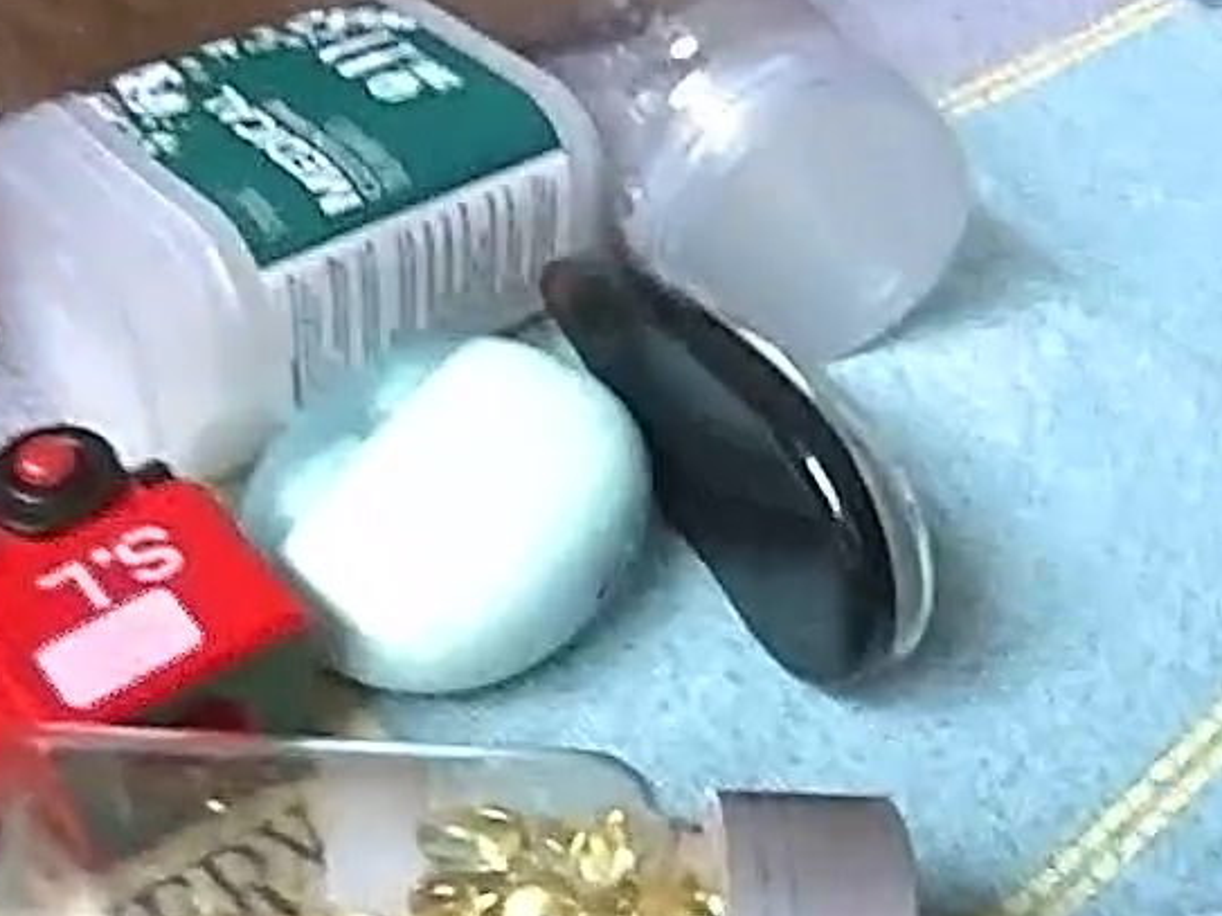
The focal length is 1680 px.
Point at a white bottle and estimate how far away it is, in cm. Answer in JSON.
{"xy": [201, 237], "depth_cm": 22.1}
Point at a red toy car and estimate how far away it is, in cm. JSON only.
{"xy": [102, 593], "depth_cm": 19.8}
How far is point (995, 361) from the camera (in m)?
0.26
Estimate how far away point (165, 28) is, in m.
0.26
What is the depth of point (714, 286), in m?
0.24
